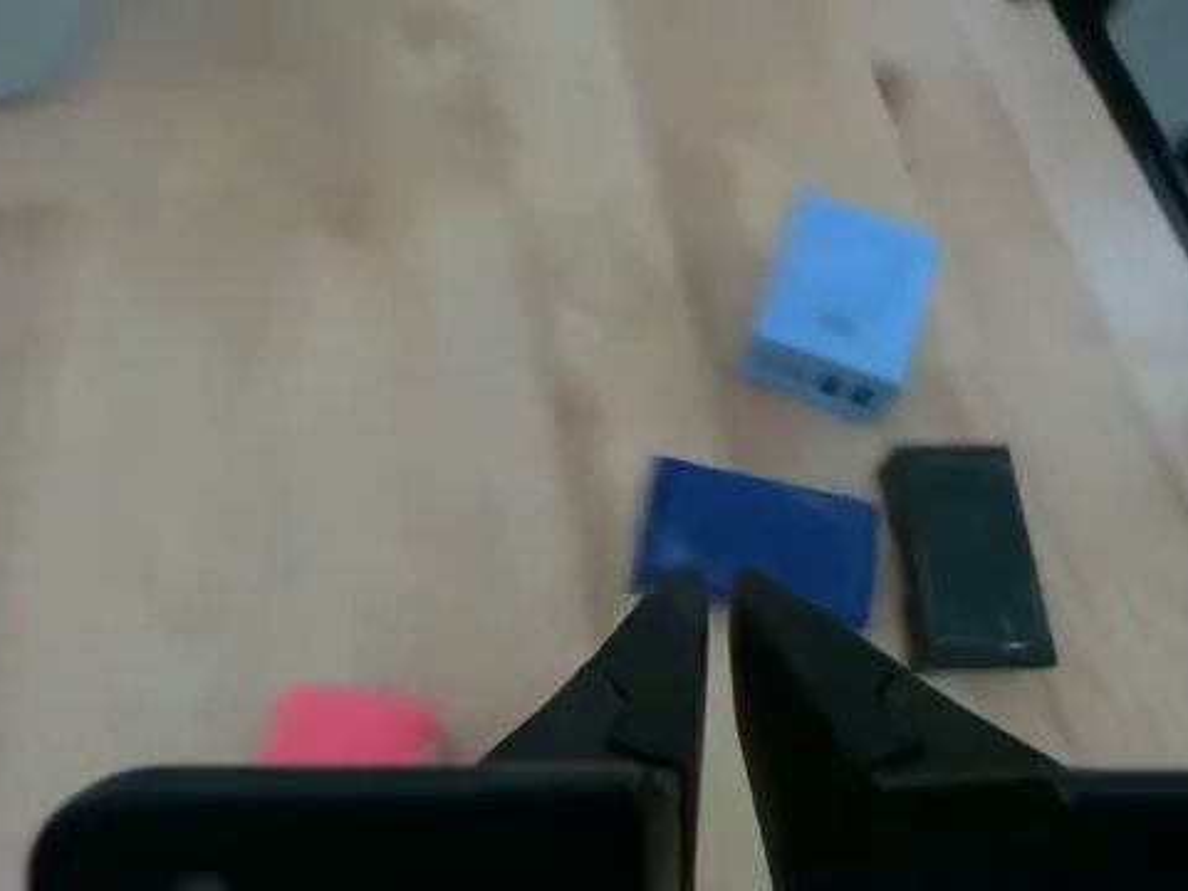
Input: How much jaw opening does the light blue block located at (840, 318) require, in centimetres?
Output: 4.5
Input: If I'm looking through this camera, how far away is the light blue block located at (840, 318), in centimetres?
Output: 22.5
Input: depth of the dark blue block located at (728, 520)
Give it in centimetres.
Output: 20.9
